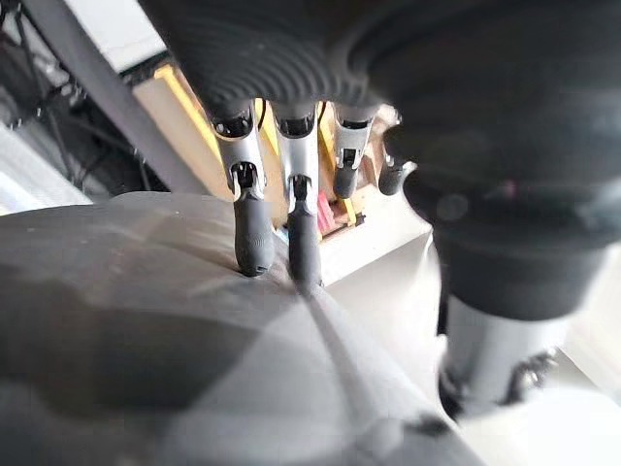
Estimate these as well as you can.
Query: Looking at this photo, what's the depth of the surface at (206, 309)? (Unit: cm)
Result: 10.5cm.
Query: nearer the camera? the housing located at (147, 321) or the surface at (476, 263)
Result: The surface at (476, 263).
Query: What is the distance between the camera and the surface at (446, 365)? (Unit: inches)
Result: 3.7in.
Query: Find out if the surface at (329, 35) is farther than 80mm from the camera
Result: No.
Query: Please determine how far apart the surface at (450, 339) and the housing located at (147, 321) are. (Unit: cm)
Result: 9.4cm.
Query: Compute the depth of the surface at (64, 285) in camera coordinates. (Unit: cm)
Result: 10.3cm.
